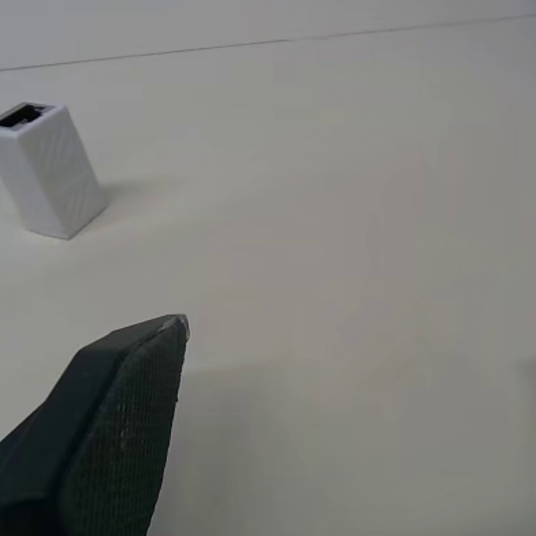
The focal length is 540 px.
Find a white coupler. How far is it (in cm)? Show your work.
Position in the image: (41, 167)
Opposite edges: (13, 106), (78, 230)
Size in pixels = sqrt((78 - 13)**2 + (230 - 106)**2) = 140 px
Real size ~ 3.8 cm
Distance from the camera = focal length * real size / size in pixels = 540 * 3.8 / 140 = 14.7 cm
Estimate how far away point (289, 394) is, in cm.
11.5
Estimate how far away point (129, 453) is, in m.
0.07
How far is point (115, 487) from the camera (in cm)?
6.7
